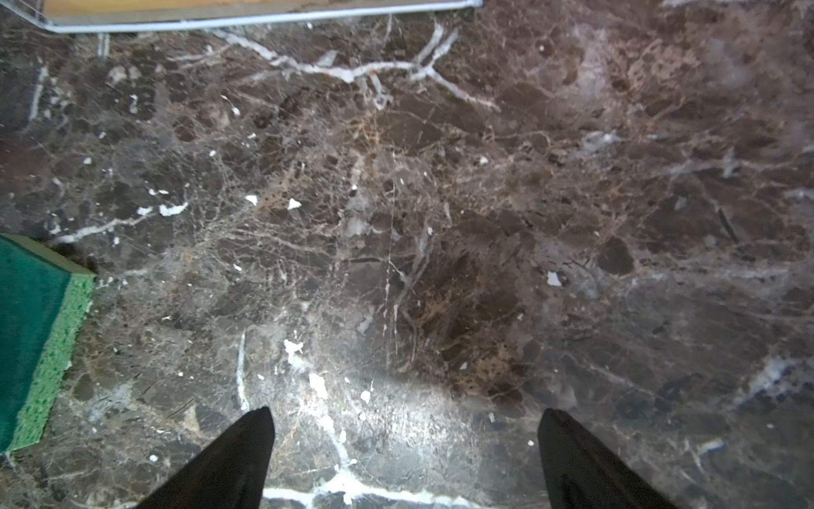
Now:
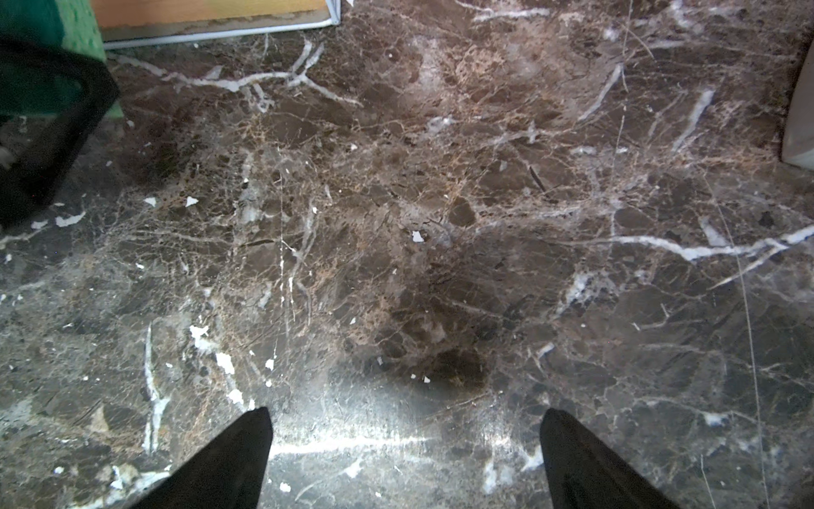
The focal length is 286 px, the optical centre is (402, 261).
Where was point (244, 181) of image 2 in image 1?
[353, 188]
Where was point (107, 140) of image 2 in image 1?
[211, 127]
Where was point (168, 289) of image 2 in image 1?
[265, 296]
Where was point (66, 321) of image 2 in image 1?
[165, 313]
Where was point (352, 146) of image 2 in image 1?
[482, 160]
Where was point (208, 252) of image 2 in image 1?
[308, 263]
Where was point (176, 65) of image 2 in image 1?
[287, 47]
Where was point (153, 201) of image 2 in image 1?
[254, 199]
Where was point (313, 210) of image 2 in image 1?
[428, 231]
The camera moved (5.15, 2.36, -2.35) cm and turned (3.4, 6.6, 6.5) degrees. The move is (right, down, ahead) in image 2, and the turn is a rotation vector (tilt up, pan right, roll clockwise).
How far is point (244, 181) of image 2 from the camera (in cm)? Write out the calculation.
Match in image 1: (353, 188)
Lens distortion: small
With the camera's turn undone = (353, 188) rotated by (-3.4, -6.6, -6.5) degrees = (312, 212)
Parallax in x = 312 - 244 = 68 px
Pixels from centre = 312 - 402 = -90 px
Depth = (focal length * move right - pixels from centre * move ahead) / parallax = (286 * 5.15 - (-90) * (-2.35)) / 68 = (1472.9 - 211.5) / 68 = 1261.4 / 68 = 18.6 cm
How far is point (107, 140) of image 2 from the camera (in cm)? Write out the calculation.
Match in image 1: (211, 127)
Lens distortion: small, but non-square pixels can throw off triangulation
Estimated depth: about 19.6 cm
